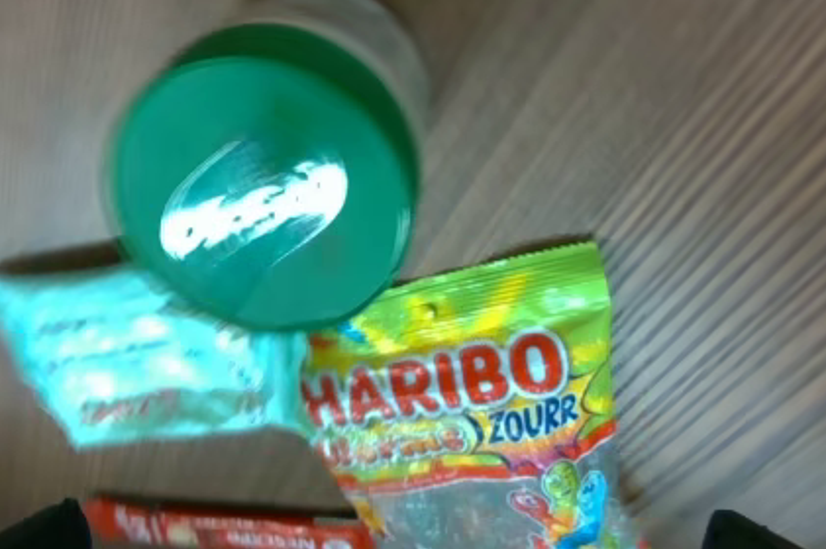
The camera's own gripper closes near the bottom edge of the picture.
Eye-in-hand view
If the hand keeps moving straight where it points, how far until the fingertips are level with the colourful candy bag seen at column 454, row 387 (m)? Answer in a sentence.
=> The remaining forward travel before the fingers are even with the colourful candy bag seen at column 454, row 387 is 0.137 m.
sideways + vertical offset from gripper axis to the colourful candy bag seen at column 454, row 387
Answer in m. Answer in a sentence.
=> The alignment correction needed for the colourful candy bag seen at column 454, row 387 in the tool frame is 0.022 m to the right and 0.059 m down.
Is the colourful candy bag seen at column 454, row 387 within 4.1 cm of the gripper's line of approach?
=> Nope
